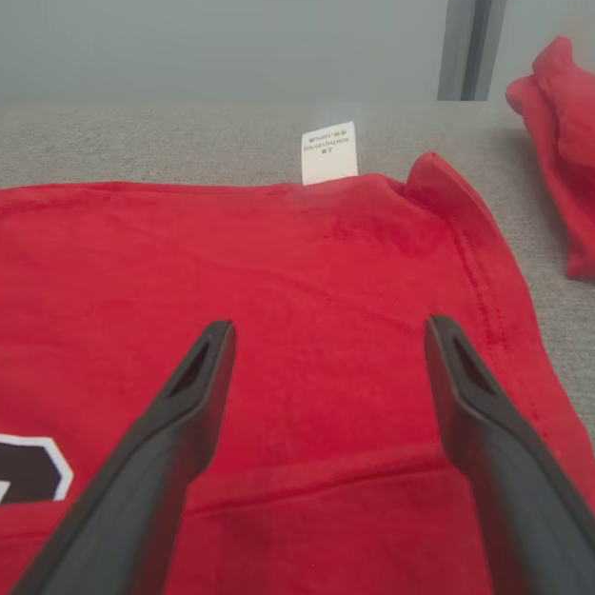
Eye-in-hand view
**Please work out how wide the white label at (329,144) is. (in mm) Return JSON.**
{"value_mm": 25}

**So how far away from us is the white label at (329,144) in this picture in mm? Return JSON.**
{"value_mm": 216}

**please estimate depth for the garment at (25,301)
(in mm) Return JSON.**
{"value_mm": 172}

